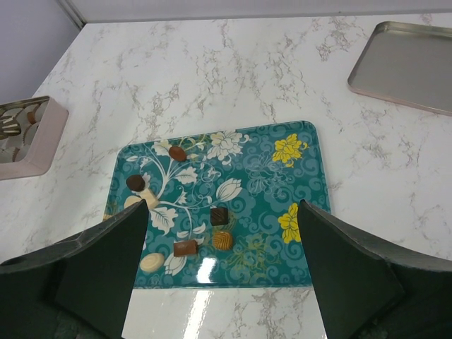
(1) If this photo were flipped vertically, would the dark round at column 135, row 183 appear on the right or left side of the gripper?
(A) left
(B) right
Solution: A
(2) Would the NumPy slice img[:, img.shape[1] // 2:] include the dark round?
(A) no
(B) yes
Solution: A
